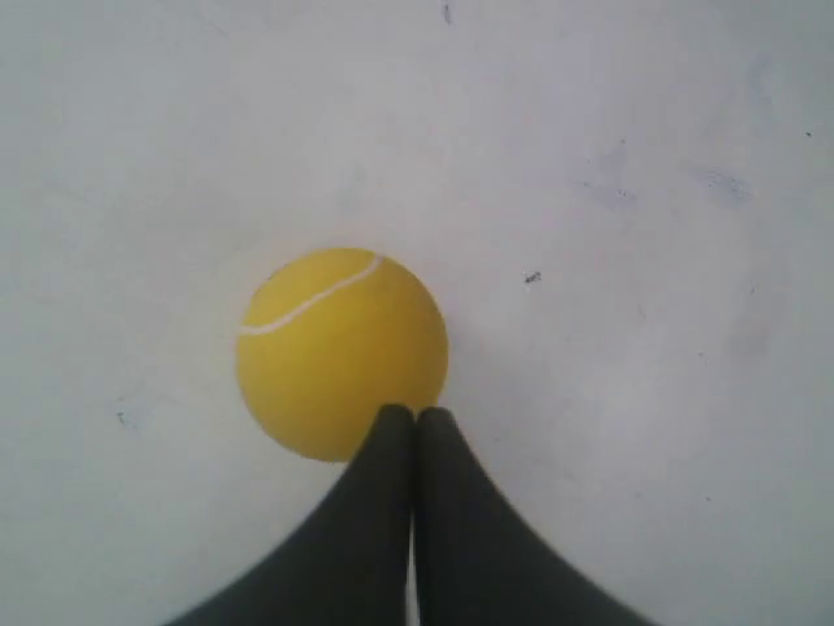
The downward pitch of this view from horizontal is 65 deg.
